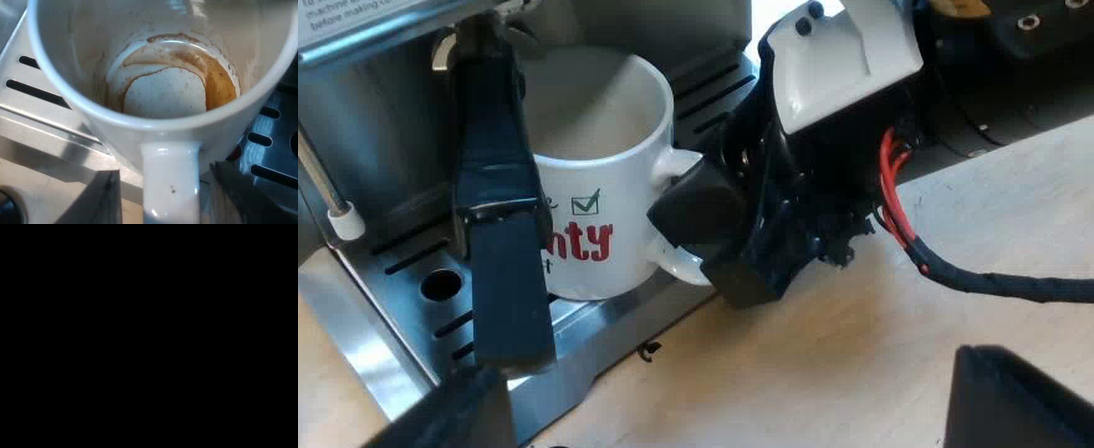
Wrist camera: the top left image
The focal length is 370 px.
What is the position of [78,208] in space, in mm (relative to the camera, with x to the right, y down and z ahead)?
(-19, 27, 103)

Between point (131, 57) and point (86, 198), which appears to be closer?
point (86, 198)

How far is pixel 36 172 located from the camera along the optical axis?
0.25m

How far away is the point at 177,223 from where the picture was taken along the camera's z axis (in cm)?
10.2

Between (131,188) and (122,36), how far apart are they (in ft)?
0.26

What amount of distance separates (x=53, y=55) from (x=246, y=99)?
0.205ft

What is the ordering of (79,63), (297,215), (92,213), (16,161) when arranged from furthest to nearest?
1. (16,161)
2. (297,215)
3. (79,63)
4. (92,213)

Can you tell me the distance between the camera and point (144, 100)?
0.582ft

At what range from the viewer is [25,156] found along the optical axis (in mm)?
215

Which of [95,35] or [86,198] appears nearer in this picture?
[86,198]

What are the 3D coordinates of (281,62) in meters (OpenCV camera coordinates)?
(0.037, -0.014, 0.104)

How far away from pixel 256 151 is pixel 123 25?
3.60 inches

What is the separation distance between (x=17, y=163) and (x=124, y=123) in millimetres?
156

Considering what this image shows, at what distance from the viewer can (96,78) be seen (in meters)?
0.17

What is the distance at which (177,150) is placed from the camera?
10.9 centimetres

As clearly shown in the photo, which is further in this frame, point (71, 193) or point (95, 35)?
point (71, 193)

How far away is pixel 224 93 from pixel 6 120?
118mm

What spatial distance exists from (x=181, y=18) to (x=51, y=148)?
96 mm

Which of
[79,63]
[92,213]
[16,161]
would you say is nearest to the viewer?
[92,213]

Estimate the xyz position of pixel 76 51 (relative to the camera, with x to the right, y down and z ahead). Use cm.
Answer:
(-2.9, -2.4, 14.8)

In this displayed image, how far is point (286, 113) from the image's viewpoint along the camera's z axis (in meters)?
0.20

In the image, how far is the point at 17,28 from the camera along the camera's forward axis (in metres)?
0.23

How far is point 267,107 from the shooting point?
0.20m
